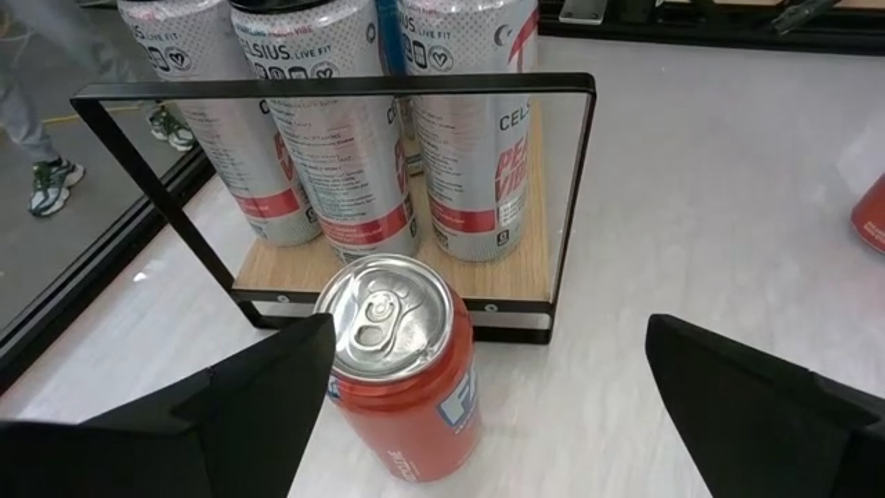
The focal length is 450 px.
To swap the places of the silver can at (183, 29) and the red can at (404, 374), which way in the image must the red can at (404, 374) move, right or left?
Answer:
left
If the image were rotated 180 degrees in its own plane, which side of the silver can at (183, 29) would the red can at (404, 374) be on, right or left?
Answer:
left
Suppose the picture is drawn on a screen starting at its bottom row. Which shows up first, the silver can at (183, 29) or the red can at (404, 374)?
Answer:
the red can
